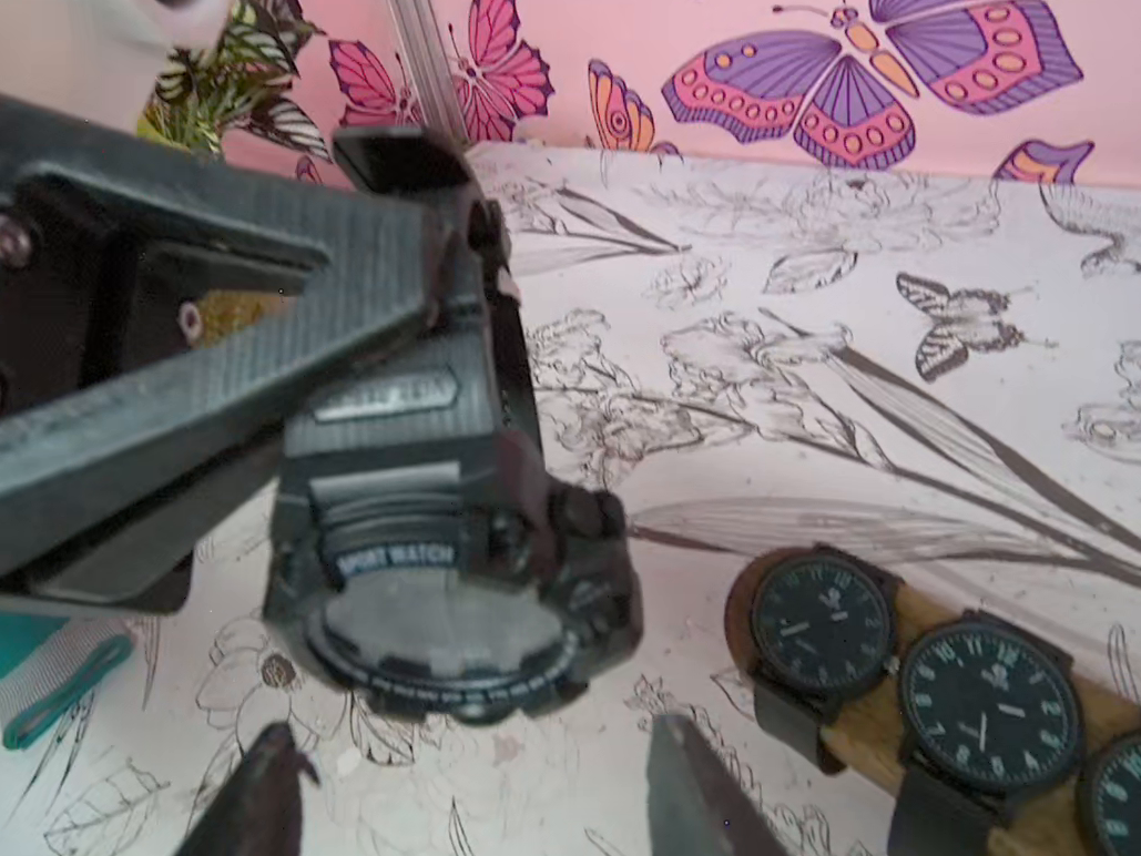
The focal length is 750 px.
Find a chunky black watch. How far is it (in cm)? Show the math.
Position in the image: (821, 602)
Endpoints: (773, 736), (853, 556)
Size in pixels = sqrt((853 - 773)^2 + (736 - 556)^2) = 197 px
Actual size ≈ 5.7 cm
Depth = focal length * actual size / size in pixels = 750 * 5.7 / 197 = 21.7 cm
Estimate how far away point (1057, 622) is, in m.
0.29
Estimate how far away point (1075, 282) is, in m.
0.42
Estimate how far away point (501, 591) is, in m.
0.09
